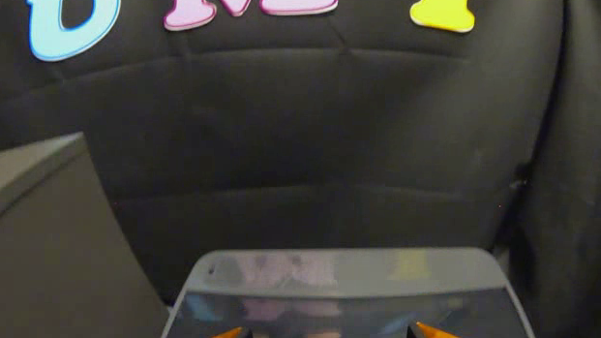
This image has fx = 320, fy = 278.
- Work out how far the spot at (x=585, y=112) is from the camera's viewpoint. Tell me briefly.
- 48.0 centimeters, roughly.
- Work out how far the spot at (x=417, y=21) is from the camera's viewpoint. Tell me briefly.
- 55.1 centimeters, roughly.
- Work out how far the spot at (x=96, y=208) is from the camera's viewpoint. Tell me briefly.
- 24.6 centimeters, roughly.
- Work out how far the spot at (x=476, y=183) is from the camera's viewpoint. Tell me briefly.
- 70.8 centimeters, roughly.
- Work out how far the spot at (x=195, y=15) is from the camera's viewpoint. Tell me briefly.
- 54.8 centimeters, roughly.
